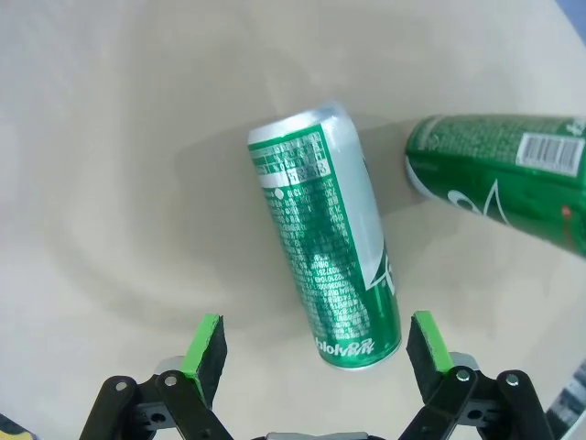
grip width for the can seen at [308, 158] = 4.7 cm.
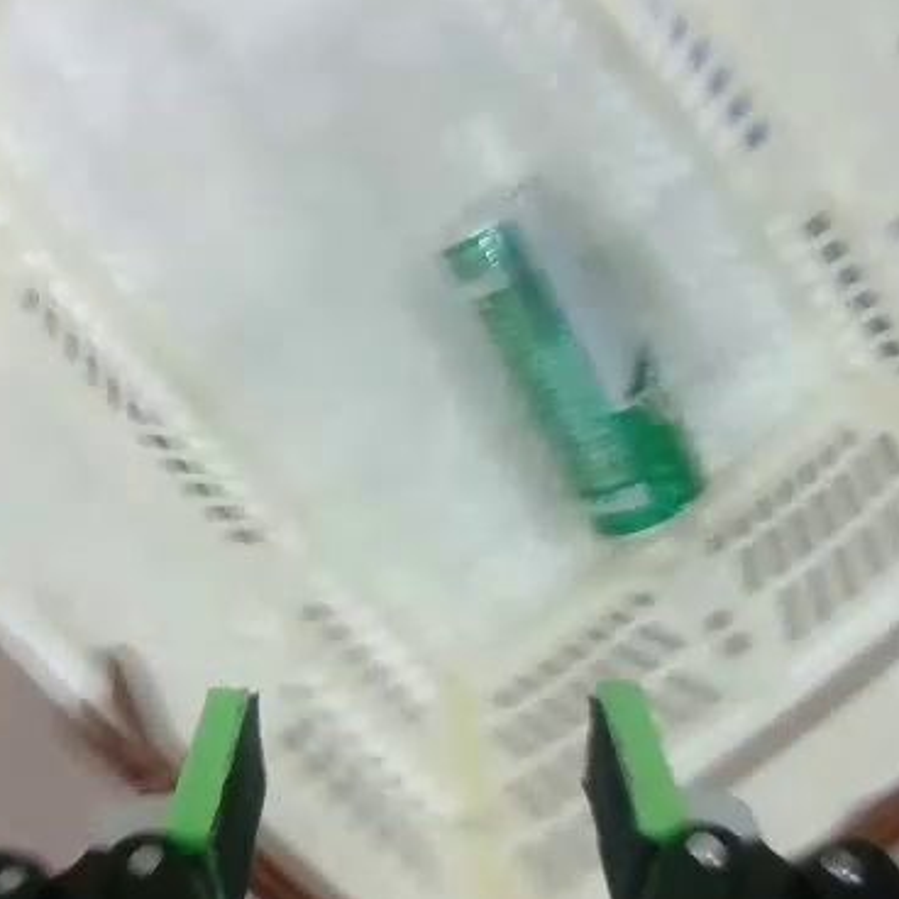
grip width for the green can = 4.7 cm.
